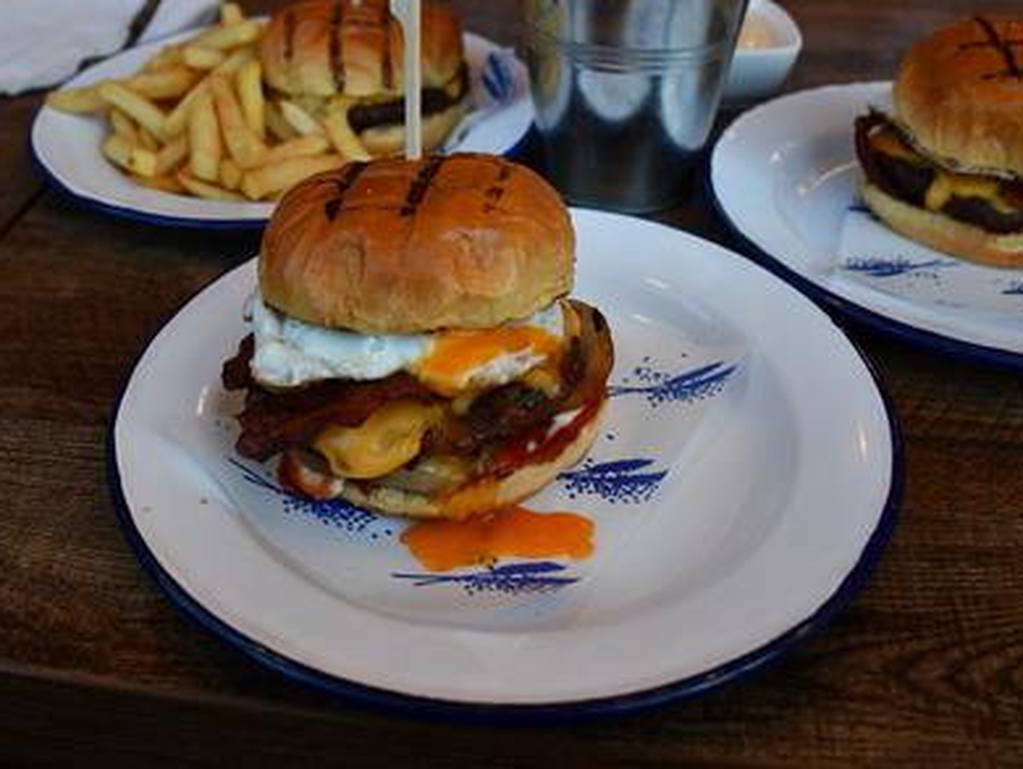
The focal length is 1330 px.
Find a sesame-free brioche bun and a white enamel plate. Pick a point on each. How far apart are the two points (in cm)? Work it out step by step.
Sesame-free brioche bun: pixel (418, 245), depth ≈ 42.4 cm
White enamel plate: pixel (662, 489), depth ≈ 45.1 cm
Offset in the image plane ≈ 11.5 cm
Depth offset = 45.1 - 42.4 = 2.7 cm
Straight-line distance = sqrt(offset in the image plane^2 + depth offset^2) = sqrt(11.5^2 + 2.7^2) = 11.8 cm
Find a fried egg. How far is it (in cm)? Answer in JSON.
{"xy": [402, 353], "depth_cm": 42.7}
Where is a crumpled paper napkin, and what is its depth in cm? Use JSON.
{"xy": [51, 9], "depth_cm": 78.8}
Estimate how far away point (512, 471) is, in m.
0.44
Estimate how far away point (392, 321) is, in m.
0.42
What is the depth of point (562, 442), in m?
0.45
